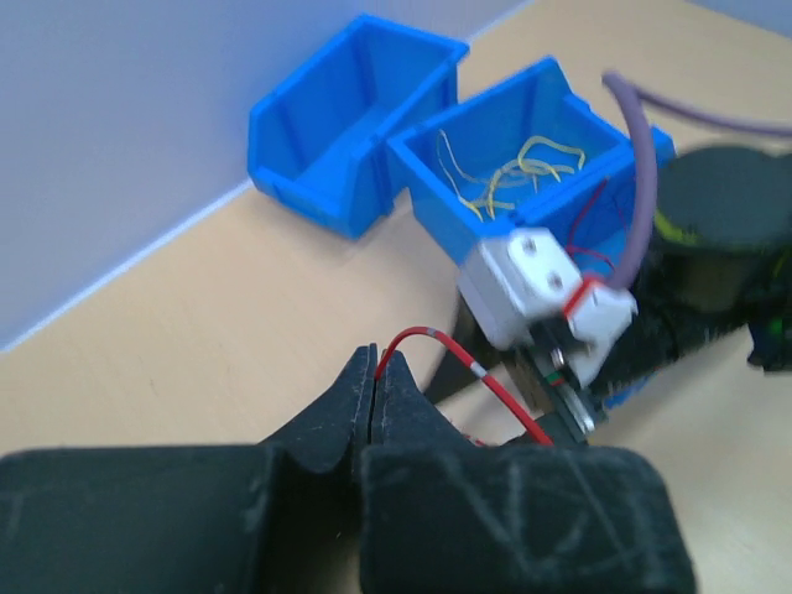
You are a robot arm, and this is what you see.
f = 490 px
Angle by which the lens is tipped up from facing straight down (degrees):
31 deg
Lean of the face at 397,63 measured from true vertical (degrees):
7 deg
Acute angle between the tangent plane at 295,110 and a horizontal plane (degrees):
87 deg
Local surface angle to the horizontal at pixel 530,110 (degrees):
88 deg
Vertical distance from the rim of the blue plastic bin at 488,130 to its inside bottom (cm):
10.6 centimeters
